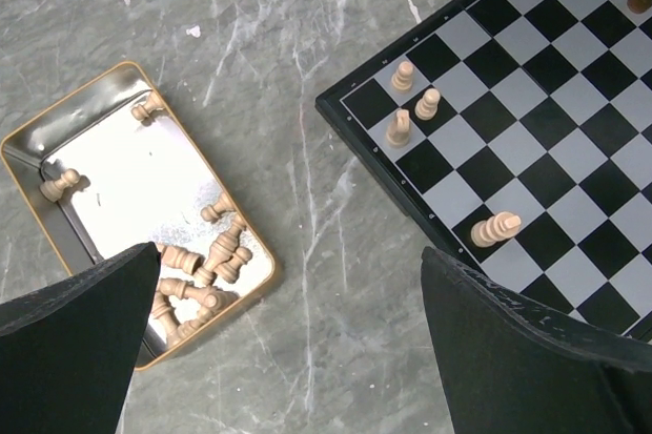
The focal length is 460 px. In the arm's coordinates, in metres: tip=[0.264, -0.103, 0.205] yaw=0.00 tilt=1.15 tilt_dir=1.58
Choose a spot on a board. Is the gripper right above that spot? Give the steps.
Board: pixel (575, 129)
Going straight down, the gripper lands at: (304, 294)
Gap right in the image ≈ 0.202 m
Gap up in the image ≈ 0.122 m
Image right, in the arm's axes = (cos(yaw), sin(yaw)) = (cos(0.00), sin(0.00)) = (1.000, 0.000)
Image up, in the arm's axes = (-sin(yaw), cos(yaw)) = (0.000, 1.000)
Move = gap right × image right + gap up × image up = 0.202 × (1.000, 0.000) + 0.122 × (0.000, 1.000) = (0.202, 0.122) m
Target = tip + move = (0.264, -0.103) + (0.202, 0.122) = (0.466, 0.019) m
Distance to move = √(0.202² + 0.122²) = 0.236 m
Lined up (within 0.02 m)? 0.236 ≥ 0.02, so no
